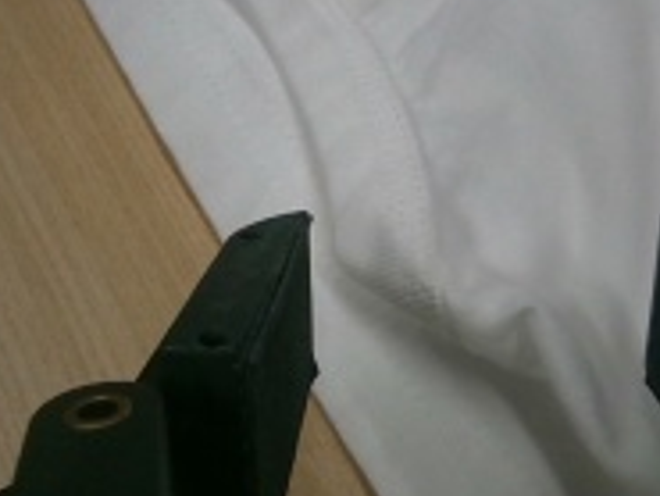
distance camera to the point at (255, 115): 0.15 meters.
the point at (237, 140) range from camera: 0.15 meters.
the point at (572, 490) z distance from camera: 0.12 meters.
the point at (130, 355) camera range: 0.14 meters.
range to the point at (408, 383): 0.13 meters.
